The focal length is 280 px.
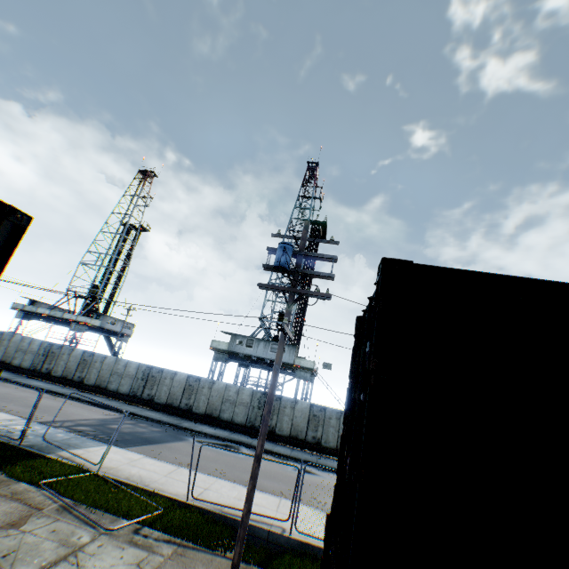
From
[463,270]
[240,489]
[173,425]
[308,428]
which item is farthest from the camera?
[308,428]

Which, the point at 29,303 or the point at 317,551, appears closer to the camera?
the point at 317,551

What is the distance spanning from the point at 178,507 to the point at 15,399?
17.3 meters

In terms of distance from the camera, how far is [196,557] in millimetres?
7309

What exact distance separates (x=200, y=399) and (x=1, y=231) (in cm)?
2368

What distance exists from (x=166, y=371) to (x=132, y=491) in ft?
54.4

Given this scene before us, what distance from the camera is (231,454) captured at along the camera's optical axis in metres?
17.4

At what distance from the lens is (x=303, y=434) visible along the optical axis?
882 inches

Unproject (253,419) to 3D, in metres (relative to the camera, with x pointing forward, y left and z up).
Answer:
(23.25, 2.51, -11.01)

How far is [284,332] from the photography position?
25.6 ft

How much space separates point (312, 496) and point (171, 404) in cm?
1557

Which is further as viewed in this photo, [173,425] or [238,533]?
[173,425]

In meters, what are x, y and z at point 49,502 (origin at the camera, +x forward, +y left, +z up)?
(8.24, 6.81, -6.32)

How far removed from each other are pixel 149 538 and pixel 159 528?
0.61m

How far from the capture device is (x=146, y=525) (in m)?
8.48

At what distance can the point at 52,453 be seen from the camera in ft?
37.8

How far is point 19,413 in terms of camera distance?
16.2 m

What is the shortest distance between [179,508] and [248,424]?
47.0 feet

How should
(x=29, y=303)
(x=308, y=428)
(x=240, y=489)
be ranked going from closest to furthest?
(x=240, y=489) < (x=308, y=428) < (x=29, y=303)

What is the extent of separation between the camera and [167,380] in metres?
25.3

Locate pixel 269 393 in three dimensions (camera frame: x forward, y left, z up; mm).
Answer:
(7957, 410, -3046)

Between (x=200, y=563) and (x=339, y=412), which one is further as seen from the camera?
(x=339, y=412)
